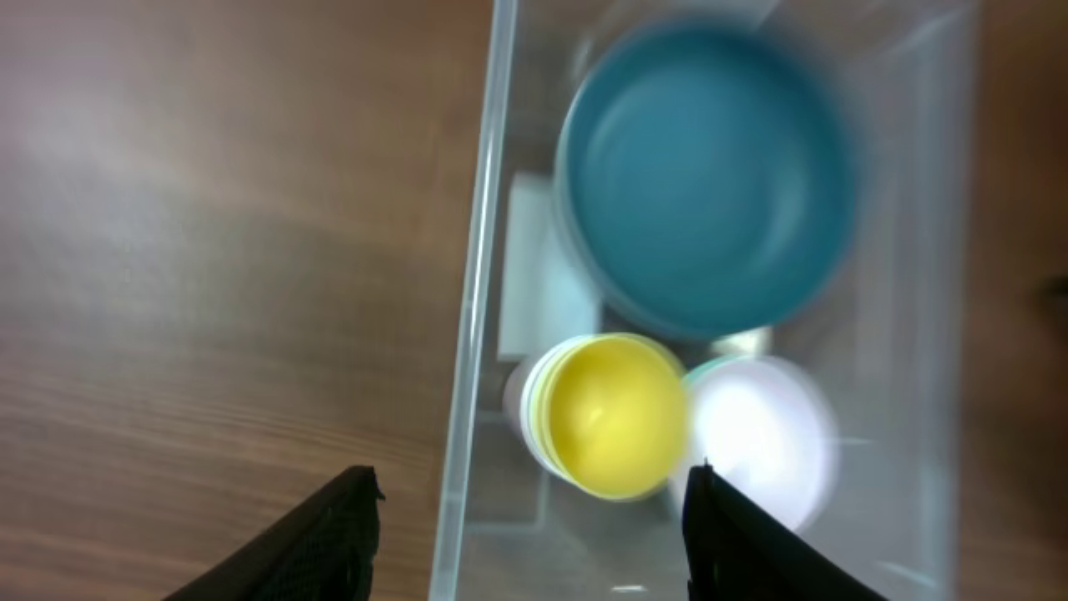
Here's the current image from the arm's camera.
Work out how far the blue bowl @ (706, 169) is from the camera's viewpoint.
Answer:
37 centimetres
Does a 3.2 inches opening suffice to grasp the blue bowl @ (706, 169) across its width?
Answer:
Nope
